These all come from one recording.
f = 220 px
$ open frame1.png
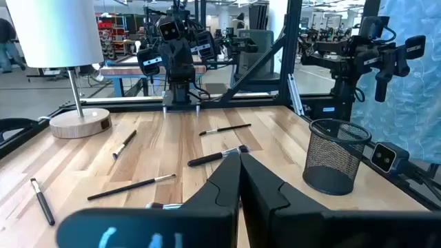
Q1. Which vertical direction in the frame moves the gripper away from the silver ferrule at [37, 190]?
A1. up

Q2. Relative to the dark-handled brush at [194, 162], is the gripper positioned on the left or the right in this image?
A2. right

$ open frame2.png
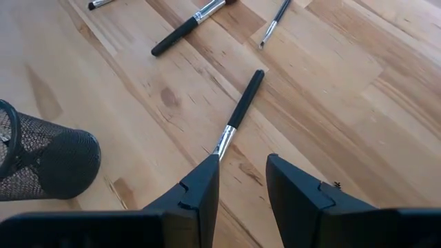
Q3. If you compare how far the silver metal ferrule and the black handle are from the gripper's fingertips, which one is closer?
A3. silver metal ferrule

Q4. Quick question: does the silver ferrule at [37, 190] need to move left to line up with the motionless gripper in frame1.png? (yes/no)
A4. no

